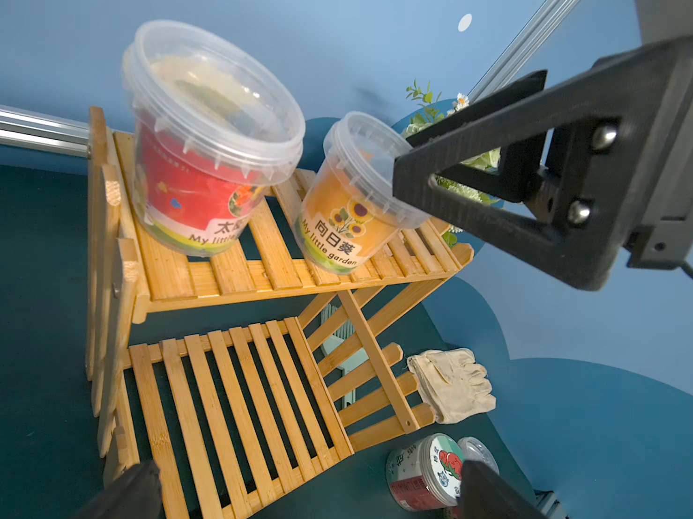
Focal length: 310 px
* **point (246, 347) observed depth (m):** 0.41
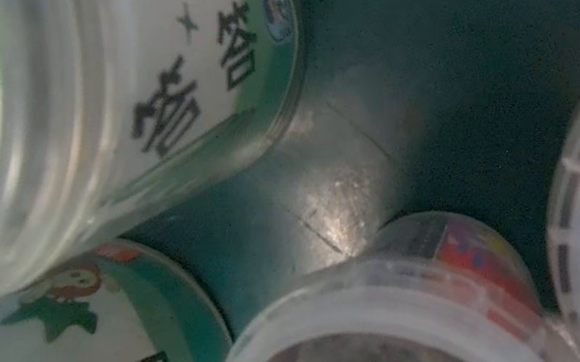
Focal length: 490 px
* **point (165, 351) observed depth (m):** 0.15
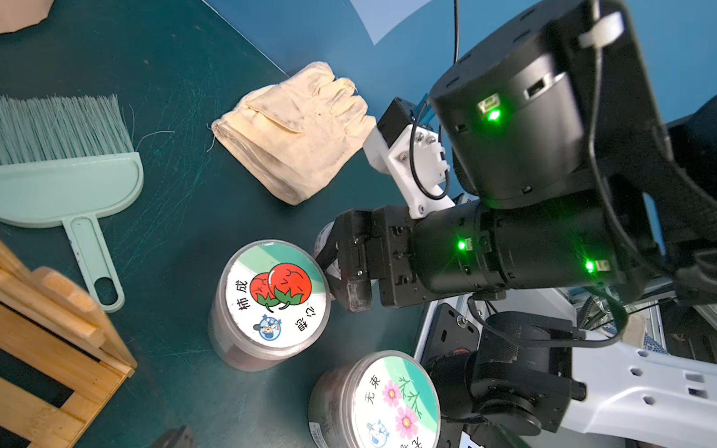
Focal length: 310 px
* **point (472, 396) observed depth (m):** 0.28
